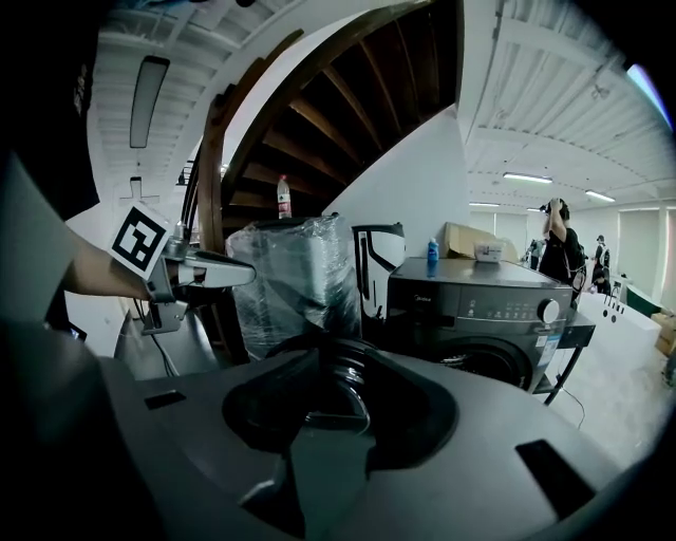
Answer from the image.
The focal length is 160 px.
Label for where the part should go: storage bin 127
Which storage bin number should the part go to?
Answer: Bin 127
Are the camera and point (358, 199) separated by more than 3000 millimetres? True or false?
Answer: false
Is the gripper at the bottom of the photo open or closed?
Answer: It's hard to tell from this view
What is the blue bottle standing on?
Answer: On top of the washing machine
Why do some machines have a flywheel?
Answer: A flywheel stores rotational energy and helps keep the machine's speed steady.
Calculate the distance from point (401, 140) to the dark grey washing machine at (481, 296). (in millimeters) Digits only.
Answer: 1871
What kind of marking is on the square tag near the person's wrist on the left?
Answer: It has a black and white blocky pattern, like a printed square code.
Depth estimate for the dark grey washing machine at (481, 296), please. (in millimeters) Digits only.
Answer: 335
